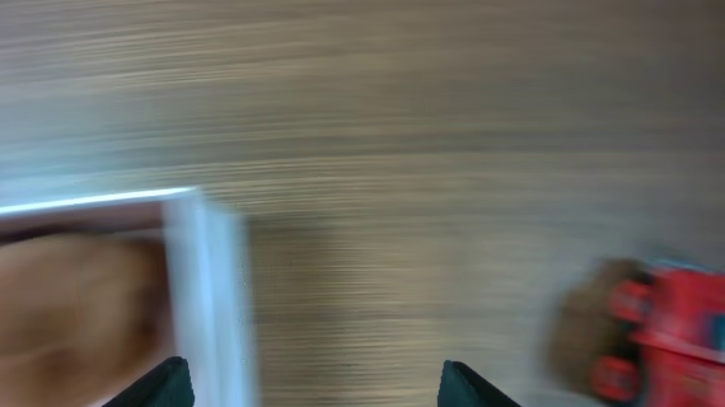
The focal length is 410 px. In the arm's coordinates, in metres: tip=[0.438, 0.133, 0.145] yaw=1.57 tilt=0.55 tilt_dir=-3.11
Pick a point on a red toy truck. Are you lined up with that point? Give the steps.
Red toy truck: pixel (658, 377)
Going straight down, the gripper lands at: (321, 316)
Error right in the picture ≈ 0.171 m
Error up in the picture ≈ -0.027 m
Picture right, in the arm's axes = (cos(yaw), sin(yaw)) = (cos(1.57), sin(1.57)) = (0.001, 1.000)
Picture up, in the arm's axes = (-sin(yaw), cos(yaw)) = (-1.000, 0.001)
Move = error right × picture right + error up × picture up = 0.171 × (0.001, 1.000) + (-0.027) × (-1.000, 0.001) = (0.027, 0.171) m
Goal = tip + move = (0.438, 0.133) + (0.027, 0.171) = (0.465, 0.304) m
Length of the move = √(0.027² + 0.171²) = 0.173 m
Lined up (within 0.02 m)? 0.173 ≥ 0.02, so no
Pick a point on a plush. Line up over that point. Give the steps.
Plush: pixel (36, 310)
Going straight down, the gripper lands at: (321, 316)
Error right in the picture ≈ -0.129 m
Error up in the picture ≈ 0.008 m
Picture right, in the arm's axes = (cos(yaw), sin(yaw)) = (cos(1.57), sin(1.57)) = (0.001, 1.000)
Picture up, in the arm's axes = (-sin(yaw), cos(yaw)) = (-1.000, 0.001)
Move = error right × picture right + error up × picture up = -0.129 × (0.001, 1.000) + 0.008 × (-1.000, 0.001) = (-0.008, -0.129) m
Goal = tip + move = (0.438, 0.133) + (-0.008, -0.129) = (0.430, 0.004) m
Length of the move = √((-0.008)² + (-0.129)²) = 0.129 m
Lined up to begin with (within 0.02 m)? 0.129 ≥ 0.02, so no
